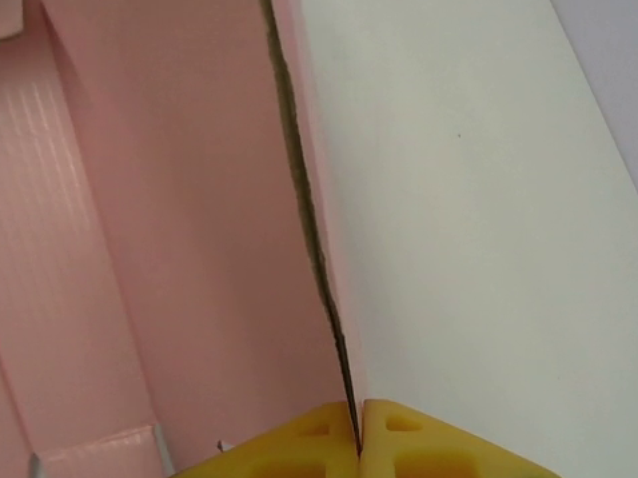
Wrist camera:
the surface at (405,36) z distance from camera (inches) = 13.4
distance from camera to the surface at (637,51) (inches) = 16.2
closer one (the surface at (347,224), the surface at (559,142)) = surface at (347,224)
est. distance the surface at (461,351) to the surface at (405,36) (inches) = 8.1
